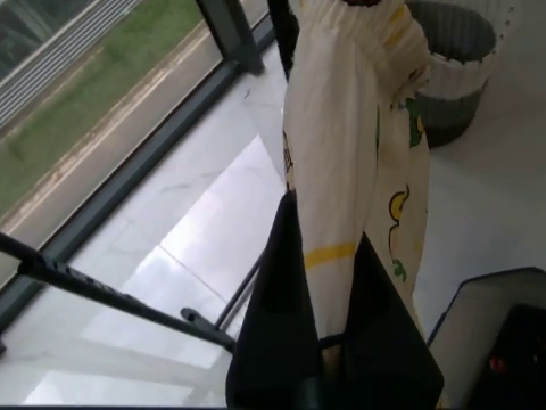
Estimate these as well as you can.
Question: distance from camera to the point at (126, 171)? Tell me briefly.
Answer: From where the picture was taken, the point at (126, 171) is about 46.5 inches away.

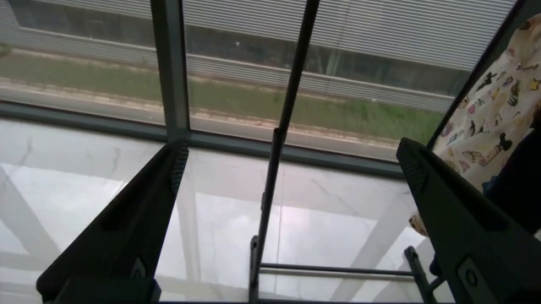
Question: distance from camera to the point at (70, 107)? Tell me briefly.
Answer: From where the picture was taken, the point at (70, 107) is about 56.3 inches away.

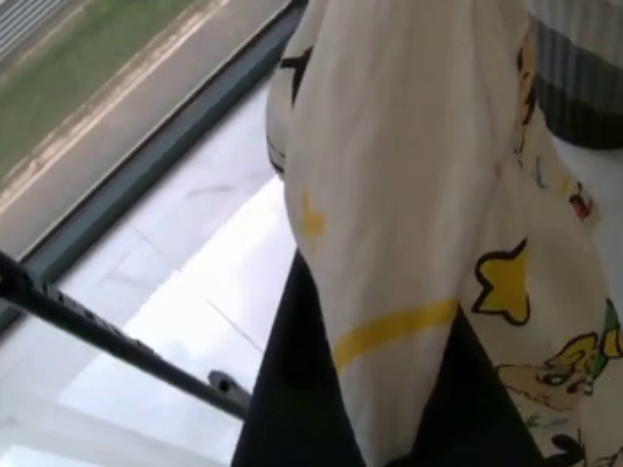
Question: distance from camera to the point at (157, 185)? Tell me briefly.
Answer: From where the picture was taken, the point at (157, 185) is about 48.1 inches away.

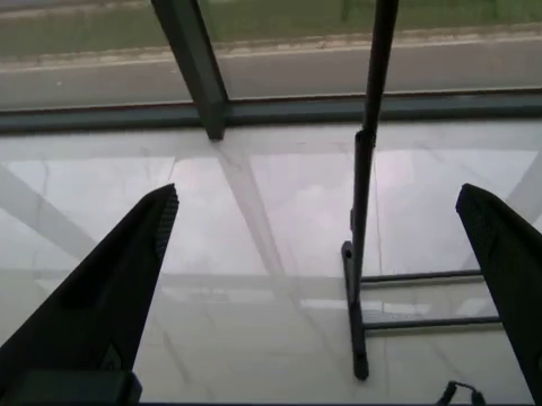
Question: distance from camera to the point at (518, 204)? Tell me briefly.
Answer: From where the picture was taken, the point at (518, 204) is about 37.5 inches away.

